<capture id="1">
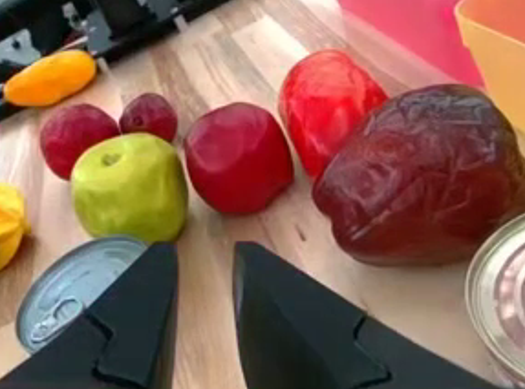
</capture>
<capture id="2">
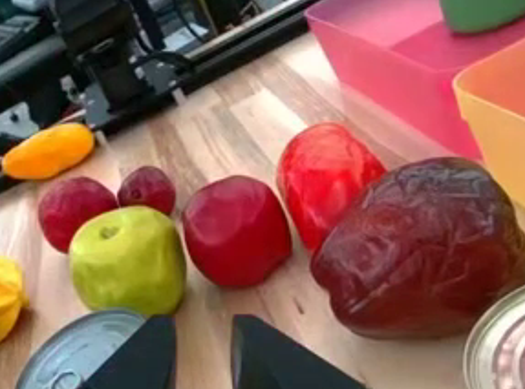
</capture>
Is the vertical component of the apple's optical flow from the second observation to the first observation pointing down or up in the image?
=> up
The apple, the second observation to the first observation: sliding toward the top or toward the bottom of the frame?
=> toward the top
